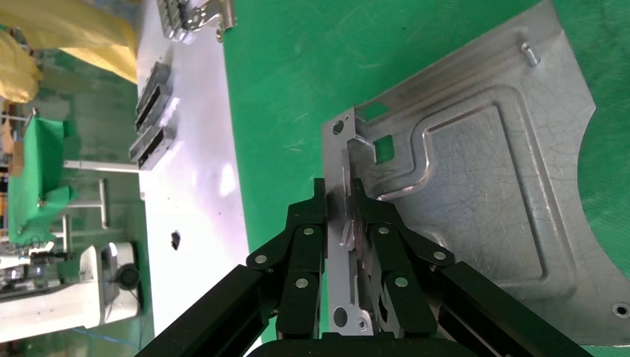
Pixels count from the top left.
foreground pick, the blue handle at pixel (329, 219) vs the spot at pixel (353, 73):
Can't see any blue handle.
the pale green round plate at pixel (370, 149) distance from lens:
No pale green round plate visible.
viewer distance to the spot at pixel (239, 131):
29 cm.
